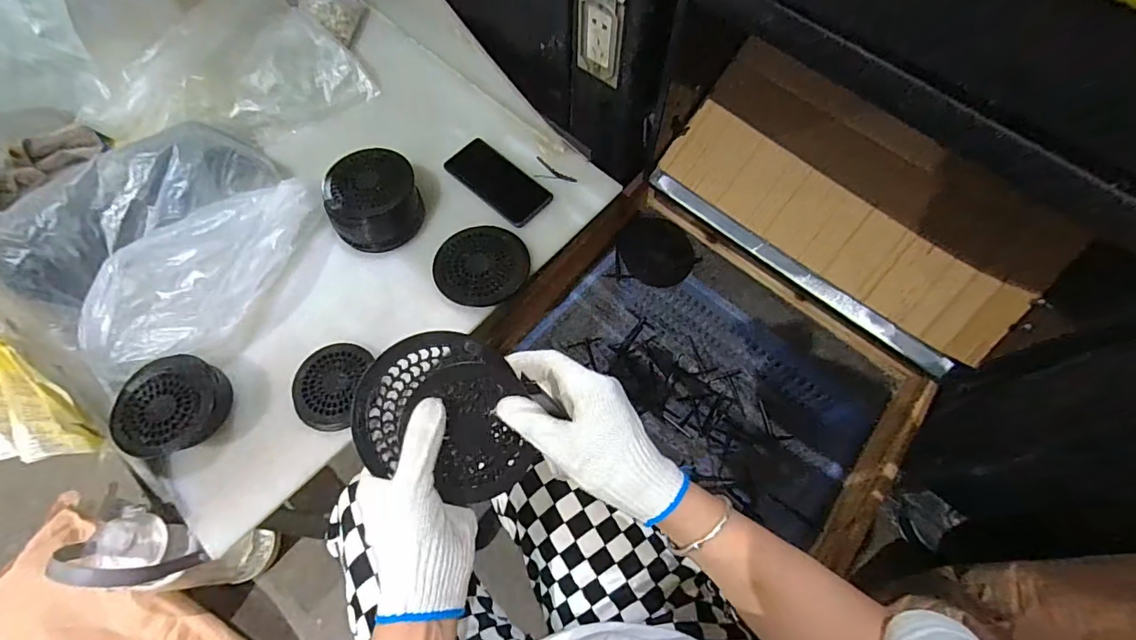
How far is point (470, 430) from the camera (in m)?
0.354
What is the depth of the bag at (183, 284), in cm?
60.4
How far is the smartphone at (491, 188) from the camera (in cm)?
72.3
